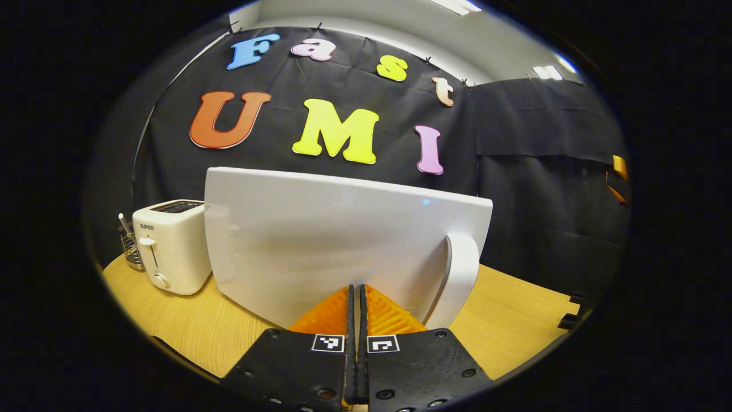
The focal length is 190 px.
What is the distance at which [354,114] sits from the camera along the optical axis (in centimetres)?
68.4

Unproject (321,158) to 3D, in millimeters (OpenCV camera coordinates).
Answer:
(-160, -217, 654)

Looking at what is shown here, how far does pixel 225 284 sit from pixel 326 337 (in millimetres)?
204

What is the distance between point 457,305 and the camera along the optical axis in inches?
4.34

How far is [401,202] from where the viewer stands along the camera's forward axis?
129 mm

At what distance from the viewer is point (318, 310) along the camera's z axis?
0.10 metres

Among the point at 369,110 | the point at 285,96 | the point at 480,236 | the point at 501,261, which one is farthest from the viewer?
the point at 501,261

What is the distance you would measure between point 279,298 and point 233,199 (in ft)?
0.40

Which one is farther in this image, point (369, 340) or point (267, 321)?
point (267, 321)

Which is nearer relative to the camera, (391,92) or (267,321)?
(267,321)

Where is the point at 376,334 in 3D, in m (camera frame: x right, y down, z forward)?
(0.006, 0.073, 0.073)

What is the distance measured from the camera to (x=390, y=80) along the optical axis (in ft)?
2.40

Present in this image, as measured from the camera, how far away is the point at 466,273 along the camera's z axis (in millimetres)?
108

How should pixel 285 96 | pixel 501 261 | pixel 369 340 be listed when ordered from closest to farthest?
pixel 369 340, pixel 285 96, pixel 501 261

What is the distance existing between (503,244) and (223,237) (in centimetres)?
131.0

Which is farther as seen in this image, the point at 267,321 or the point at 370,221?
the point at 267,321

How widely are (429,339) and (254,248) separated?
0.16 meters

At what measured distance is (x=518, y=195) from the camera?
0.85 metres

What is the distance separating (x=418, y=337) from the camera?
60mm

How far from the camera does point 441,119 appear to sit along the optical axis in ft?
2.76

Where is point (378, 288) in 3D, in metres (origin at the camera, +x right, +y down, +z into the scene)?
(0.012, 0.075, 0.139)

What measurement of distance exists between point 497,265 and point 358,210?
1.25m

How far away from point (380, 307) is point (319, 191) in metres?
0.10
